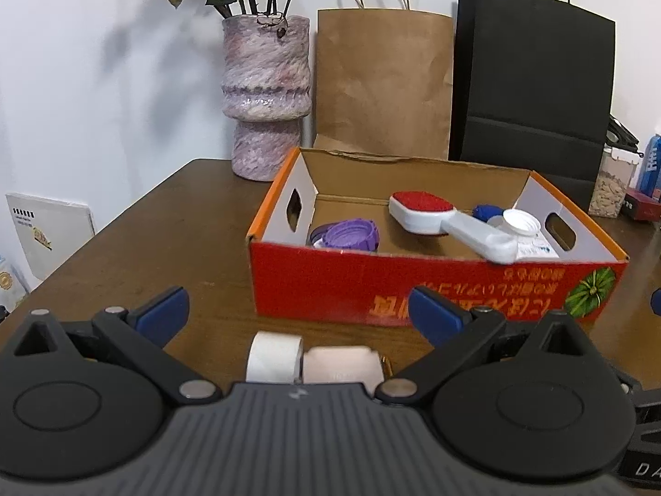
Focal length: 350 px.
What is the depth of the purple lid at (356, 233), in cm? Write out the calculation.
Actual span ≈ 5.2 cm
Opposite edges: (326, 231), (378, 236)
Span in the image = √((378 − 326)² + (236 − 231)²) = 52 px
Distance = focal length × actual span ÷ span in the image = 350 × 5.2 ÷ 52 = 35.0 cm
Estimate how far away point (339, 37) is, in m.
0.47
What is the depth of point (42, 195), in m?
0.78
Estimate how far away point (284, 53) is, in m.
0.43
